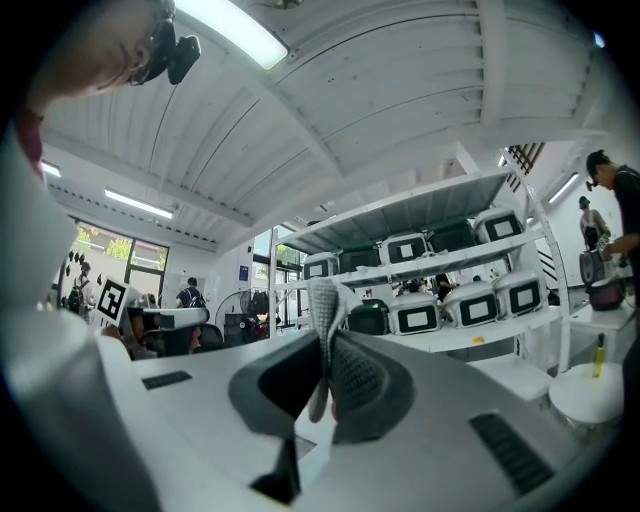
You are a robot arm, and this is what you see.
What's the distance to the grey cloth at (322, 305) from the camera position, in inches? 4.0 in
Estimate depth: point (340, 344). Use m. 0.086 m
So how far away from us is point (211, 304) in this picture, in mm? 2991 mm
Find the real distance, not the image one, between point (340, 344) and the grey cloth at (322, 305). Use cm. 2.8 cm
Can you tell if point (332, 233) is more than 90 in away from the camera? no
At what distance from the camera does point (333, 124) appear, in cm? 129.5 cm
